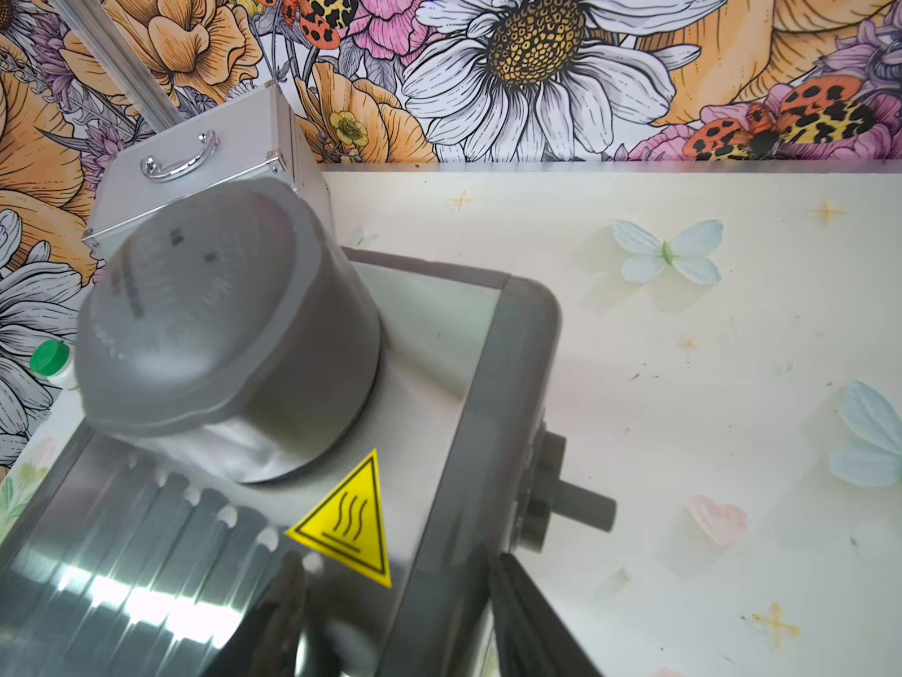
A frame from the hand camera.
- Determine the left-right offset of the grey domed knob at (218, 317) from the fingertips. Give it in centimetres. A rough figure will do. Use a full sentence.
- Measured sideways from the fingers, the position of the grey domed knob at (218, 317) is 4 cm left.
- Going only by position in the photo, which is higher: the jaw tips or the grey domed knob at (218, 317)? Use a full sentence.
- In the photo, the grey domed knob at (218, 317) appears higher than the jaw tips.
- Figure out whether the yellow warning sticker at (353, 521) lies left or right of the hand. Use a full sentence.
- The side of the gripper that the yellow warning sticker at (353, 521) is on is the left.
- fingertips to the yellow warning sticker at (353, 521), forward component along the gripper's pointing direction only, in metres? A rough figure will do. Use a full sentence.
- Looking down the gripper's axis, the fingertips are behind the yellow warning sticker at (353, 521) by 0.01 m.
